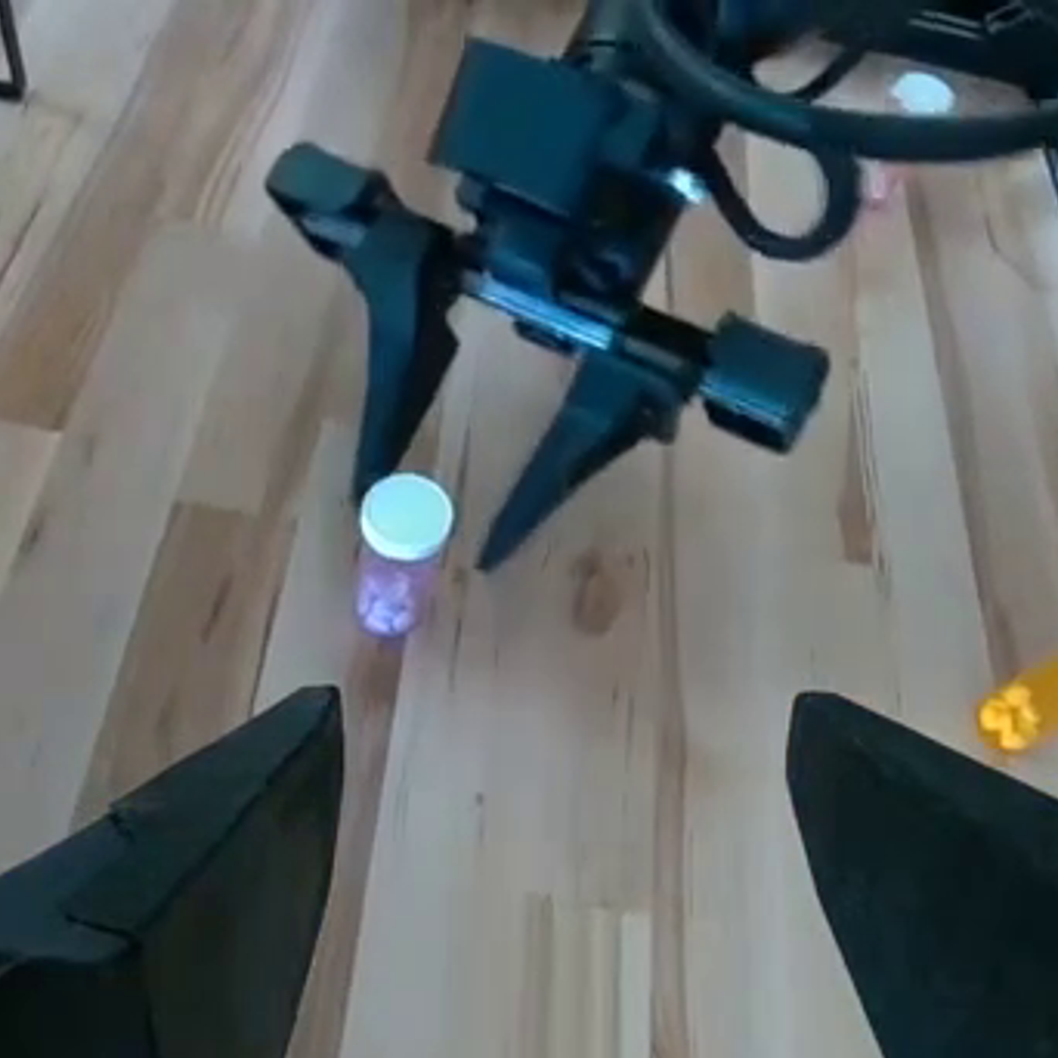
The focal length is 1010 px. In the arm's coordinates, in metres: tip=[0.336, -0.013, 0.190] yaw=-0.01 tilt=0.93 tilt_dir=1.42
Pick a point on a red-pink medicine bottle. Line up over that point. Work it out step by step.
Red-pink medicine bottle: pixel (409, 508)
Where the gripper would land: (399, 1029)
Offset right in the picture ≈ -0.010 m
Offset up in the picture ≈ 0.131 m
Picture right, in the arm's axes = (cos(yaw), sin(yaw)) = (cos(-0.01), sin(-0.01)) = (1.000, -0.010)
Picture up, in the arm's axes = (-sin(yaw), cos(yaw)) = (0.010, 1.000)
Move = offset right × picture right + offset up × picture up = -0.010 × (1.000, -0.010) + 0.131 × (0.010, 1.000) = (-0.009, 0.131) m
Goal = tip + move = (0.336, -0.013) + (-0.009, 0.131) = (0.327, 0.118) m
Length of the move = √((-0.009)² + 0.131²) = 0.131 m
Already lined up (within 0.02 m)? 0.131 ≥ 0.02, so no
